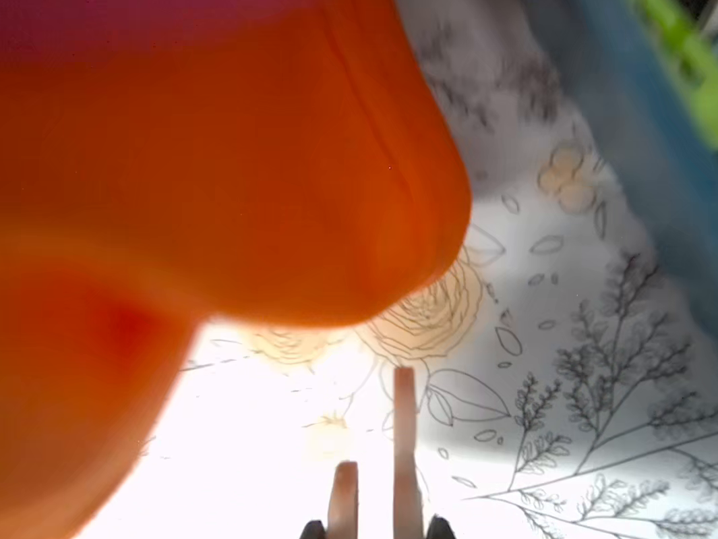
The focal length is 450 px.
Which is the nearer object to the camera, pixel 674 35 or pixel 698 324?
pixel 674 35

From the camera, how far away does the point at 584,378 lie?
0.129 metres

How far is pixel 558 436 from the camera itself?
0.133 m

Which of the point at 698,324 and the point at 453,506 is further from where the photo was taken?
the point at 453,506

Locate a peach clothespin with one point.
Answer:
(404, 494)

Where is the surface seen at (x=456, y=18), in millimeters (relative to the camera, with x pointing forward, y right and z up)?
(126, 27, 64)

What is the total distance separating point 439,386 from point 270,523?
0.251 ft

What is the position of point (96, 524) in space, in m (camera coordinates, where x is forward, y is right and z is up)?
(0.172, -0.100, -0.091)

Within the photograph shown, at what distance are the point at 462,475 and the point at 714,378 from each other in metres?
0.076

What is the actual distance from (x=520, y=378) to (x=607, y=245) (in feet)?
0.141

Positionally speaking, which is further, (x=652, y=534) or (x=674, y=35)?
(x=652, y=534)

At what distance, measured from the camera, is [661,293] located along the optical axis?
12.2 cm

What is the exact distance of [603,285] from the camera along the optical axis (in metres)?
0.125

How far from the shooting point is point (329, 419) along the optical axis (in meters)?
0.147

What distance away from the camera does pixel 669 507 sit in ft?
0.421

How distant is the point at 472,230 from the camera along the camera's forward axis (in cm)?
13.1

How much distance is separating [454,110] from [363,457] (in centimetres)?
10.4

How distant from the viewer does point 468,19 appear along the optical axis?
0.410 feet
